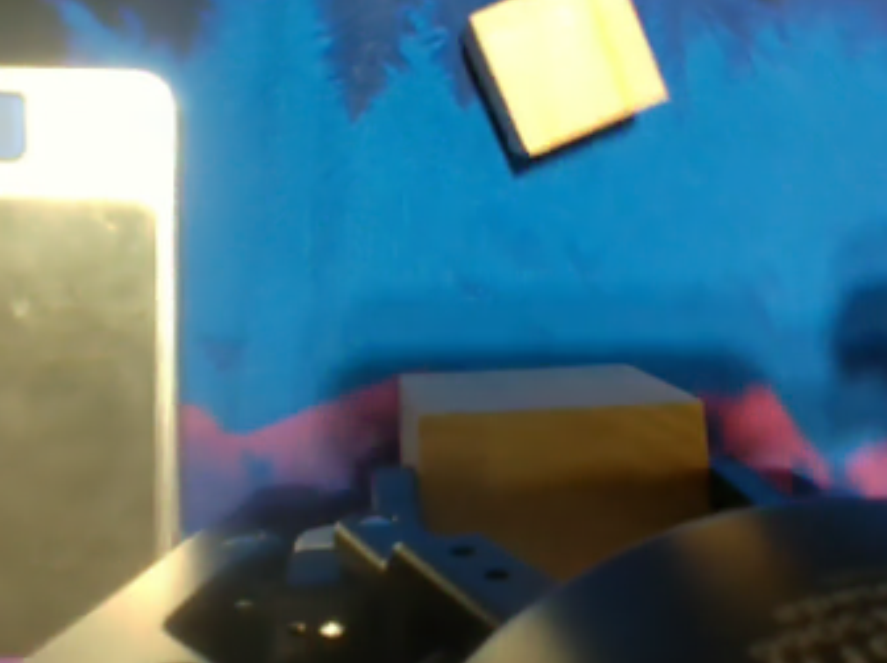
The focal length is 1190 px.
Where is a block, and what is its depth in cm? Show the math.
Position in the image: (554, 453)
Edge pixels: (421, 479), (705, 466)
Size in pixels = √((705 - 421)² + (479 - 466)²) = 284 px
True size ≈ 4.3 cm
Distance = focal length × true size / size in pixels = 1190 × 4.3 / 284 = 18.0 cm
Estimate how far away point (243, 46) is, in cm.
26.2
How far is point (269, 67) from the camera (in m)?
0.262
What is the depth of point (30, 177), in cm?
25.2
